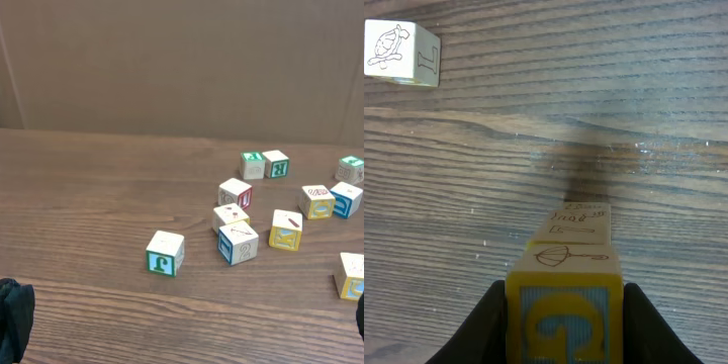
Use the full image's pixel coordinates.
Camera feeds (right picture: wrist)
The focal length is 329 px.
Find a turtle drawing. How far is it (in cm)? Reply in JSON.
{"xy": [400, 53], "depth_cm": 18.0}
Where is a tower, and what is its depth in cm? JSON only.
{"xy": [563, 303], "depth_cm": 8.3}
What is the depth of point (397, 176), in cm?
21.9
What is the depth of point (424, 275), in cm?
22.4
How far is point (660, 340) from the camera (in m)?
0.064
